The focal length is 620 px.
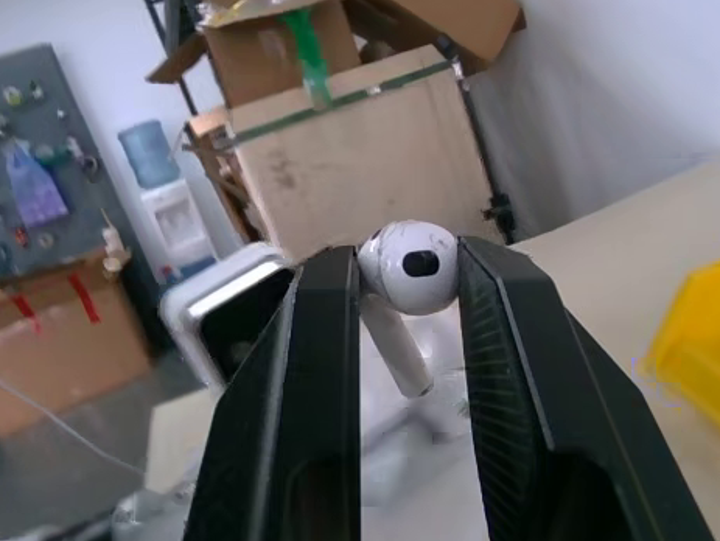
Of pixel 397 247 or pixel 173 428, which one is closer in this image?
pixel 397 247

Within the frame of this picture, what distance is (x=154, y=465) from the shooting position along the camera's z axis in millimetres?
586

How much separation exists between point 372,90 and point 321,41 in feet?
0.43

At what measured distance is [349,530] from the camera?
0.07 metres

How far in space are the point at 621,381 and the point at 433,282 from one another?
3.7cm

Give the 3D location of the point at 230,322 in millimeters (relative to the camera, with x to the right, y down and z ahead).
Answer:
(-43, 17, 209)

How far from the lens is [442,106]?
1120 millimetres

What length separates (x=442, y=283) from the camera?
0.322 ft

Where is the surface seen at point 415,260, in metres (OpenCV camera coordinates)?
(0.009, -0.002, 0.100)

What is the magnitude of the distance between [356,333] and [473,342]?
0.061 ft

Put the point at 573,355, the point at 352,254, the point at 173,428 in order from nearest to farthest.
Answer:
the point at 573,355 → the point at 352,254 → the point at 173,428

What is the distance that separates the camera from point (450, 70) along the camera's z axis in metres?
1.10

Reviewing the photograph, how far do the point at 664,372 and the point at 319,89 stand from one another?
2.724ft

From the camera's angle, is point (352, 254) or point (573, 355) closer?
point (573, 355)

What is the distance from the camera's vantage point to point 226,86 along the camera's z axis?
1.08 m

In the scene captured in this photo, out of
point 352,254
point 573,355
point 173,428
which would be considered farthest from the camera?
point 173,428

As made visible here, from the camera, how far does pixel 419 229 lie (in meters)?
0.10

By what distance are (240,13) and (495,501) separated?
1.08 meters

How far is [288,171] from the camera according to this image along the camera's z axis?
110.7 centimetres

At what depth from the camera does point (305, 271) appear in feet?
0.28

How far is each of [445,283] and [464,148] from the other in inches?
43.30

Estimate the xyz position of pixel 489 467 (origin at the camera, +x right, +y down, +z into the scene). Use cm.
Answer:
(1.6, 2.4, 7.5)
